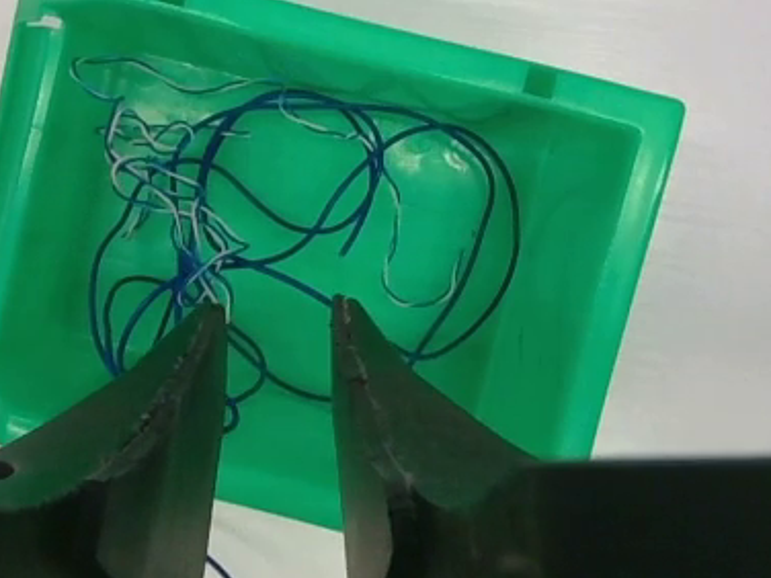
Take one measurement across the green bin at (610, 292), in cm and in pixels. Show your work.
Real size ≈ 12.1 cm
Edge pixels: (237, 505), (360, 21)
Size in the image = √((360 - 237)² + (505 - 21)²) = 499 px
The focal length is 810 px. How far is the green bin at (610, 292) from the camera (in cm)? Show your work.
Depth = focal length · real size / size in the image = 810 · 12.1 / 499 = 19.6 cm
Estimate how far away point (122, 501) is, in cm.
7.0
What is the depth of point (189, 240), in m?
0.267
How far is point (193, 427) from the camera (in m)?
0.110
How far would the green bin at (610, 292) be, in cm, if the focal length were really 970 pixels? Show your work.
Depth = focal length · real size / size in the image = 970 · 12.1 / 499 = 23.5 cm
